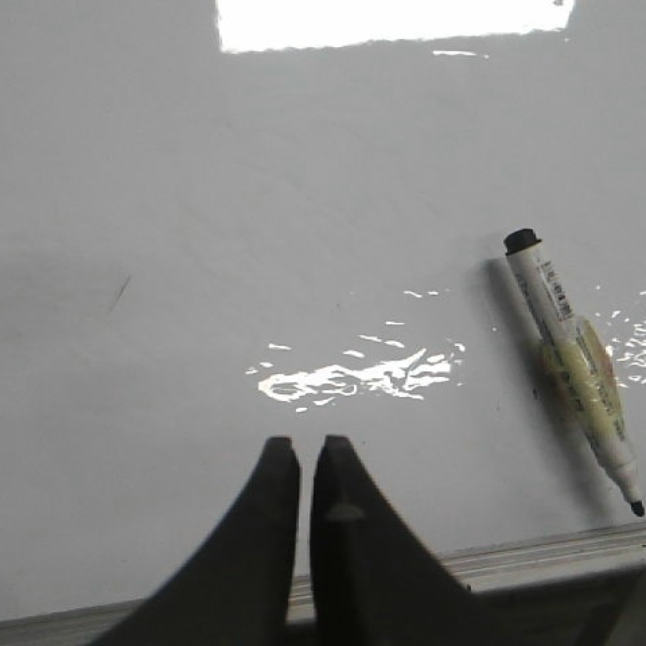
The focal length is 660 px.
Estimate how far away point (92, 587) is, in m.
0.264
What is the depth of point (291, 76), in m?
0.291
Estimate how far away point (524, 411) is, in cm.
29.9
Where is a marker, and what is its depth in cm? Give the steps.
Position in the image: (578, 360)
Opposite edges: (510, 236), (637, 473)
Apparent size = √((637 - 510)² + (473 - 236)²) = 269 px
Physical size ≈ 11.2 cm
Distance = focal length · physical size / apparent size = 660 · 11.2 / 269 = 27.5 cm
